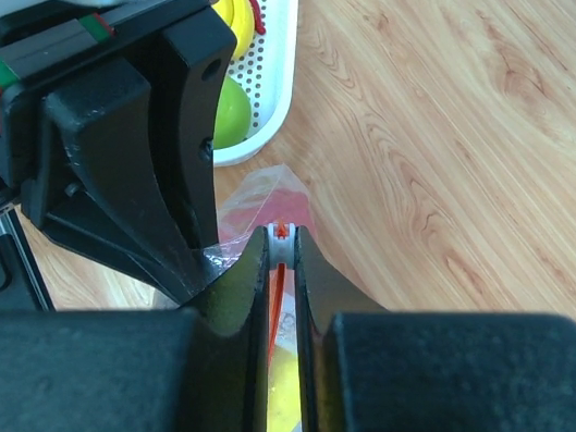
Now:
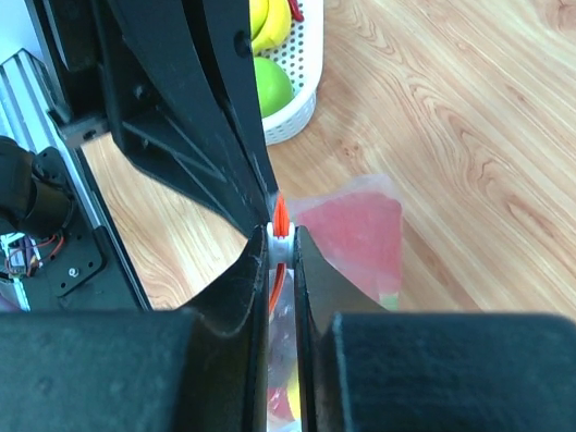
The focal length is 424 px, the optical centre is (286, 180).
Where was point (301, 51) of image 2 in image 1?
[259, 67]
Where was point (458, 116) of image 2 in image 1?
[410, 165]
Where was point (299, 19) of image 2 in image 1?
[261, 31]
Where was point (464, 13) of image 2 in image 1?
[424, 60]
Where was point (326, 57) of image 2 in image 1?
hidden
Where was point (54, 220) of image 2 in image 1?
out of view
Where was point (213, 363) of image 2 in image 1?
on the gripper
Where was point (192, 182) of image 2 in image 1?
moved
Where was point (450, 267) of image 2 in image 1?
hidden
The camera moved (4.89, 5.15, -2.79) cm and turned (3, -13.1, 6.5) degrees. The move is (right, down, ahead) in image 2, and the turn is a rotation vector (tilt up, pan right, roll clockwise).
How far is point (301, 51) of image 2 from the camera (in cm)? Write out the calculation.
Same point in image 1: (259, 67)
Lens distortion: small
Without the rotation = (259, 67) rotated by (-3, 13.1, -6.5) degrees = (345, 88)
Parallax in x = 345 - 301 = 44 px
Pixels from centre = 345 - 286 = 59 px
Depth = (focal length * move right - pixels from centre * move ahead) / parallax = (424 * 4.89 - 59 * (-2.79)) / 44 = (2073.36 - (-164.61)) / 44 = 2237.97 / 44 = 50.9 cm
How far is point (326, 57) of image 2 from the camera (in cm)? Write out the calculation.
Same point in image 1: hidden, so can't triangulate
Estimated depth: about 50.5 cm
